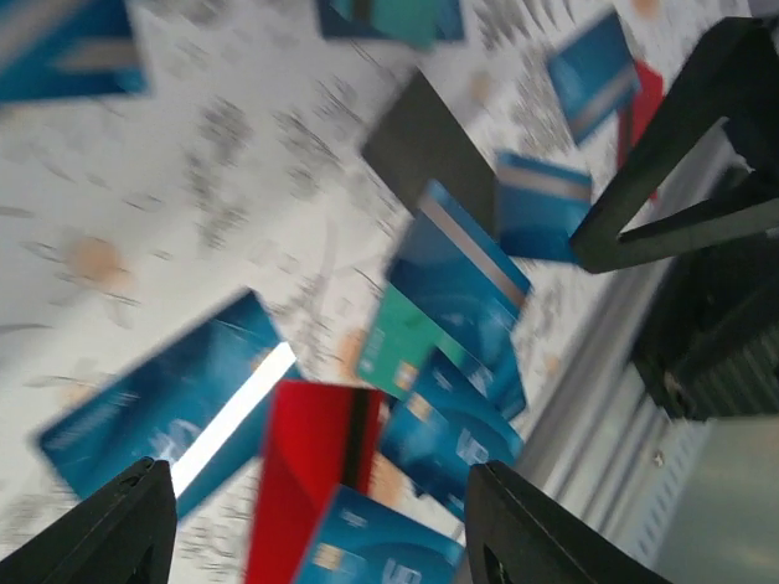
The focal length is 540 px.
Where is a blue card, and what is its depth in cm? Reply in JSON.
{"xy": [169, 404], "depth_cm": 17.7}
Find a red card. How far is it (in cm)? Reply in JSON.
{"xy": [311, 459], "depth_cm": 20.7}
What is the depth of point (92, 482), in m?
0.164
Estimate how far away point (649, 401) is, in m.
0.345
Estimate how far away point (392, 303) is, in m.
0.228
